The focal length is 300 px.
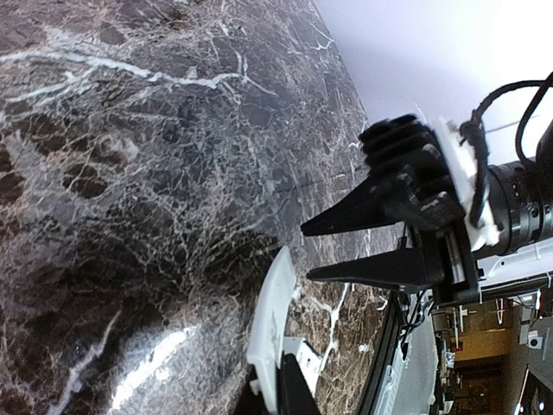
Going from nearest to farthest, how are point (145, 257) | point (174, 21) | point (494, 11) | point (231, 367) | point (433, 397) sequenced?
1. point (145, 257)
2. point (231, 367)
3. point (174, 21)
4. point (494, 11)
5. point (433, 397)

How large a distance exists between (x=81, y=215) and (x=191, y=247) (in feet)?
0.191

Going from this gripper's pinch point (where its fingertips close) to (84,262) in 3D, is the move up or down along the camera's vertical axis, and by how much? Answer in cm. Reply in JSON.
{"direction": "up", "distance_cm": 3.3}

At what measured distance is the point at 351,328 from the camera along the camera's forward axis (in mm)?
276

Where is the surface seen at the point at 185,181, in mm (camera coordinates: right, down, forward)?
(-44, -14, 151)

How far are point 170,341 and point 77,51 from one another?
0.473 feet

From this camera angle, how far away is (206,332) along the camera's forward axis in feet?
0.456

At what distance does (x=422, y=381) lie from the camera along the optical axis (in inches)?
20.59

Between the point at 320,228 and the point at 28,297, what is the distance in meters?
0.174

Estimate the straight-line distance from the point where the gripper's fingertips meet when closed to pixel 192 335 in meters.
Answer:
0.056

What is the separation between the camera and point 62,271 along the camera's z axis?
9.0 cm

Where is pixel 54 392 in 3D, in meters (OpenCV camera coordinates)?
(-0.078, 0.067, 0.073)

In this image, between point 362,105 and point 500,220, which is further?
point 362,105

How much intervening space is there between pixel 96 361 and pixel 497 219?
213 mm

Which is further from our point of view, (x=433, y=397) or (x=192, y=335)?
(x=433, y=397)

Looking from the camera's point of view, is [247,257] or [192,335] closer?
[192,335]

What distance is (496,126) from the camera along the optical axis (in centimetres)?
48.2

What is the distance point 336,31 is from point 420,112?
247 mm

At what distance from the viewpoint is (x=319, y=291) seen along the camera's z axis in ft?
0.785

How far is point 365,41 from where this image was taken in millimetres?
529

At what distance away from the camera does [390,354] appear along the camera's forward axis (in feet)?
1.224

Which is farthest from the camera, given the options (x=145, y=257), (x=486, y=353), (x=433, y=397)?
(x=486, y=353)

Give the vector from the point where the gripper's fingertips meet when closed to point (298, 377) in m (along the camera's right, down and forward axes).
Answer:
(0.006, -0.007, -0.018)

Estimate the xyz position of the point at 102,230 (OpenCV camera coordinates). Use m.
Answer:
(-0.068, 0.009, 0.108)

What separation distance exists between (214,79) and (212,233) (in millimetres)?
107

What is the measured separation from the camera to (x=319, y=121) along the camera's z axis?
32.6cm

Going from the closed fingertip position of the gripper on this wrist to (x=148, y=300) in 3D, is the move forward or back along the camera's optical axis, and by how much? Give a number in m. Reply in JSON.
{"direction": "forward", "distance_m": 0.025}
